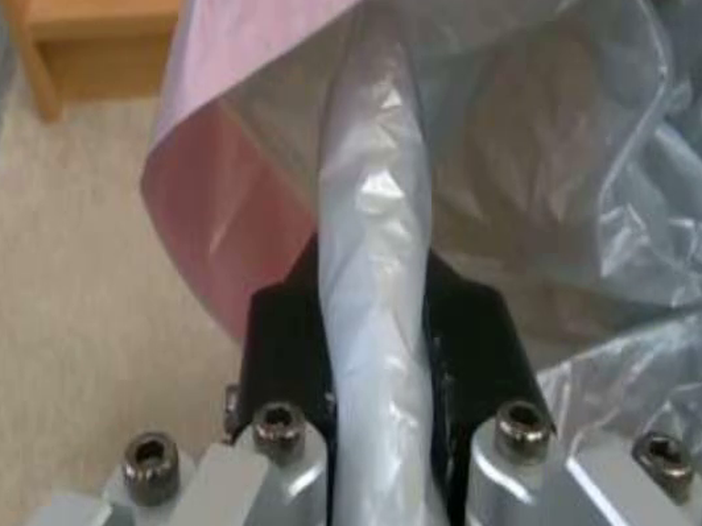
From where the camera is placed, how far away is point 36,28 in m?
0.424

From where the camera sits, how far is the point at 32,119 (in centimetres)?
47.2

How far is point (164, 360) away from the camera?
37.9cm

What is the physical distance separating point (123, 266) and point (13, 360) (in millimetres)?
79

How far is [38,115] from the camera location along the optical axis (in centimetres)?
47.4

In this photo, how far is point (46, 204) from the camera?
43.5cm

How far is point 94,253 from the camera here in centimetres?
41.7

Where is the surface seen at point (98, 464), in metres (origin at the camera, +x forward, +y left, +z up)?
(0.346, 0.140, -0.084)

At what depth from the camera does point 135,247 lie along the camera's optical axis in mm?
419

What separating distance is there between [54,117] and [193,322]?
0.181 metres

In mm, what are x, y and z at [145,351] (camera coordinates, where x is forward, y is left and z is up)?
(382, 124, -40)

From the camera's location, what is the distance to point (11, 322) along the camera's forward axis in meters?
0.393

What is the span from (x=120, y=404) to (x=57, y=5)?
0.216 meters

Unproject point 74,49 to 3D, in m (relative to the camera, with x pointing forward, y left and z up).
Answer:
(0.446, 0.198, 0.115)

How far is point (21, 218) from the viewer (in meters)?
0.430
